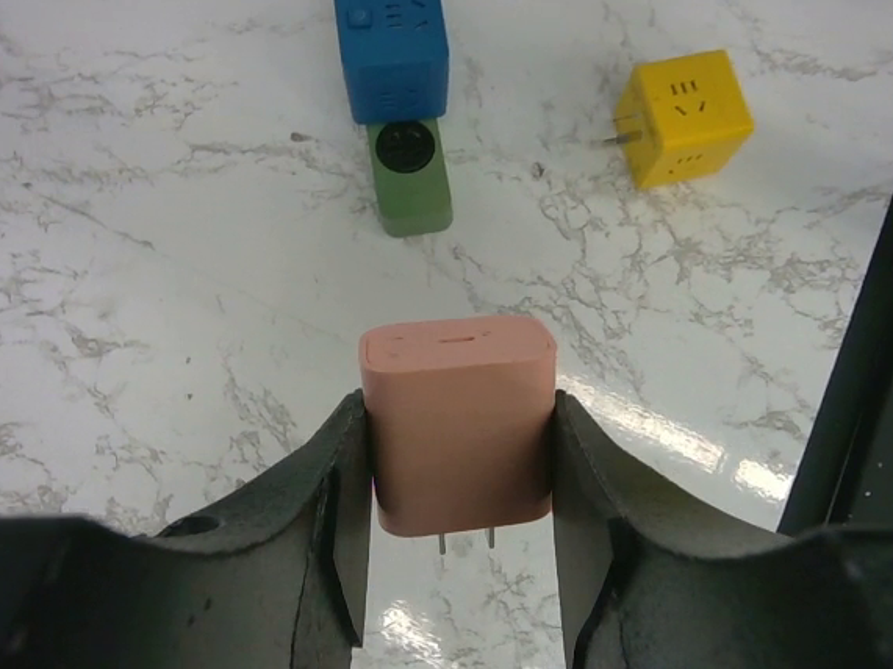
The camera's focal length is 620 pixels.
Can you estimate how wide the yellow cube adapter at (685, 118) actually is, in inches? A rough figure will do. 3 inches
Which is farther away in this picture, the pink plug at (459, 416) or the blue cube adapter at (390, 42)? the blue cube adapter
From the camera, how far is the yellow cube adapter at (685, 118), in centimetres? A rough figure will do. 36 centimetres
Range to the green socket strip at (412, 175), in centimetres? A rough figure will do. 38 centimetres
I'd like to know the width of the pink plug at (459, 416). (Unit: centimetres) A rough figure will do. 4 centimetres
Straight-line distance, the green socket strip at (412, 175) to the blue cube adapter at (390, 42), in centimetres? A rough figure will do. 8 centimetres
